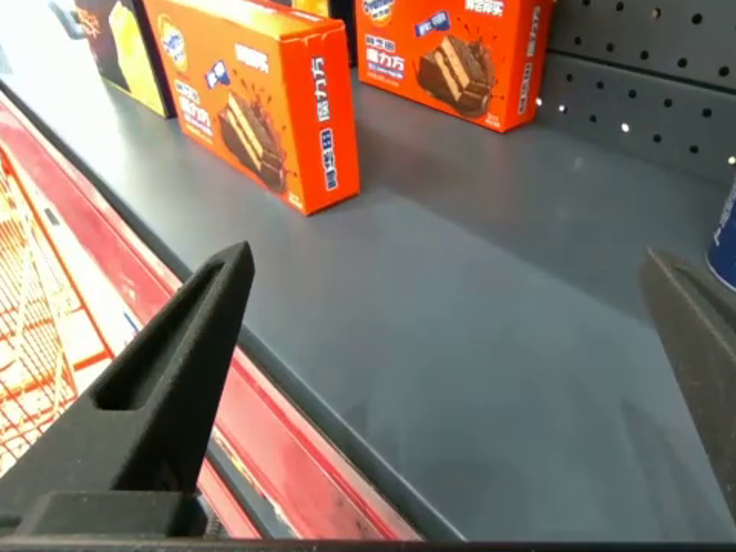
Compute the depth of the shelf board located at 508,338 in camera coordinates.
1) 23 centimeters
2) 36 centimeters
1
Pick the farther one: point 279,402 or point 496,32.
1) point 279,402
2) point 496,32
2
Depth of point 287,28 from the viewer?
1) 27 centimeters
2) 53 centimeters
1
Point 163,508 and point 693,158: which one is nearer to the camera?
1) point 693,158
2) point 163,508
2
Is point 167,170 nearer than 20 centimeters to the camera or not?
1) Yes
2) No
2
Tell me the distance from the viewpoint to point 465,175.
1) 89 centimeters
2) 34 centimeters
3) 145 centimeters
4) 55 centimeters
2
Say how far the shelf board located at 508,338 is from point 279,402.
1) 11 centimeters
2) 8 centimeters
1
